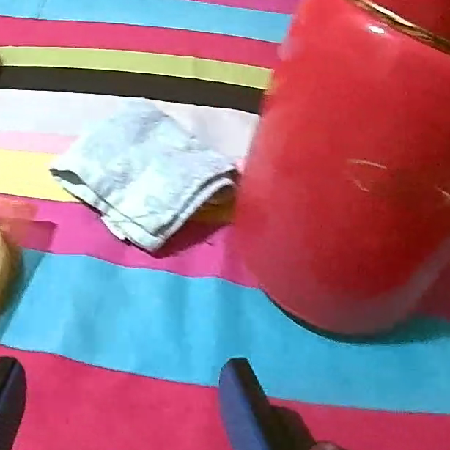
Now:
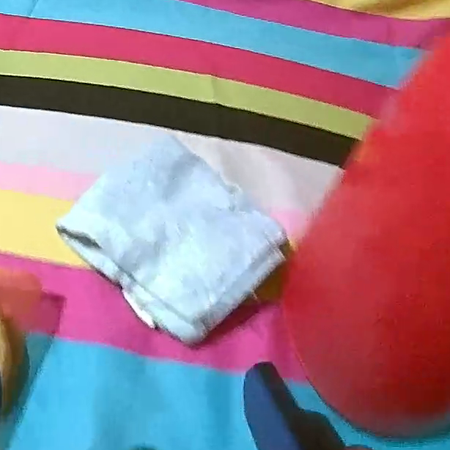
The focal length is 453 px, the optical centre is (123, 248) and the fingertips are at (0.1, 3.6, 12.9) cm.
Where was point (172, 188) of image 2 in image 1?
[141, 135]
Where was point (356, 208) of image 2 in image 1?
[273, 127]
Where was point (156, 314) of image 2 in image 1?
[126, 230]
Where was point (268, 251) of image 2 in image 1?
[216, 177]
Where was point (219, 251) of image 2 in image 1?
[174, 177]
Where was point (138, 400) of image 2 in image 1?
[111, 297]
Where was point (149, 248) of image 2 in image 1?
[118, 177]
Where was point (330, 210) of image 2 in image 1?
[258, 135]
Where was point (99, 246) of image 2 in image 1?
[81, 180]
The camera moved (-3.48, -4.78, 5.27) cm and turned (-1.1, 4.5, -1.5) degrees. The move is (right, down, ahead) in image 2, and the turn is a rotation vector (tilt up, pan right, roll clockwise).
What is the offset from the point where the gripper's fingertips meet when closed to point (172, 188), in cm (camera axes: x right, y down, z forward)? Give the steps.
Same point in image 1: (141, 135)
Lens distortion: small
Corrected for the turn = (141, 135) rotated by (1.1, -4.5, 1.5) degrees = (108, 126)
Disparity in x = 108 - 172 = -64 px
Pixels from centre = 108 - 123 = -15 px
Depth = (focal length * move right - pixels from centre * move ahead) / disparity = (453 * (-3.48) - (-15) * 5.27) / (-64) = (-1576.44 - (-79.05)) / (-64) = -1497.39 / (-64) = 23.4 cm
Right of the camera = (x - centre x) * depth / focal length = (172 - 123) * 23.4 / 453 = 2.5 cm
Down from the camera = (y - centre y) * depth / focal length = (188 - 248) * 23.4 / 453 = -3.1 cm
From the fingertips = (right, down, depth) - fingertips = (2.5, -3.1, 23.4) - (0.1, 3.6, 12.9) = (2.4, -6.7, 10.5) cm
Would the fingertips close on that exact spot? no
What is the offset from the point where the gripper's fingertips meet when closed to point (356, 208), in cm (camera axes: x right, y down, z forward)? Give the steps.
Same point in image 1: (273, 127)
Lens distortion: too large to triangulate
Depth by eye ≈ 15.6 cm
Right of the camera ≈ 8.9 cm
Down from the camera ≈ -1.5 cm
From the fingertips = (right, down, depth) - fingertips = (8.9, -1.5, 15.6) - (0.1, 3.6, 12.9) = (8.8, -5.1, 2.7) cm
Would the fingertips close on that exact spot? no
